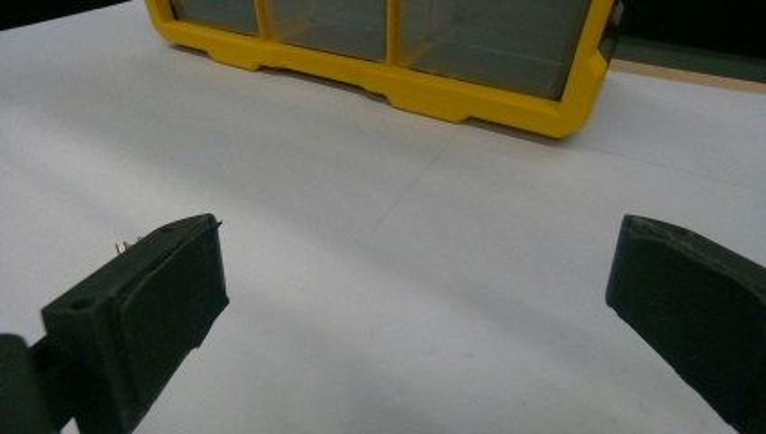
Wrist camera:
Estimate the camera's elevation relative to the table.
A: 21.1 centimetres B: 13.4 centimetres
B: 13.4 centimetres
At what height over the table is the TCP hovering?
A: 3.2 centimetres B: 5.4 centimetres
B: 5.4 centimetres
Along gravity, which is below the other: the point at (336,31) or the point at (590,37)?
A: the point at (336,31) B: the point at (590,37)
A: the point at (336,31)
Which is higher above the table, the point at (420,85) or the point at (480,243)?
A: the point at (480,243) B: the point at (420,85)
B: the point at (420,85)
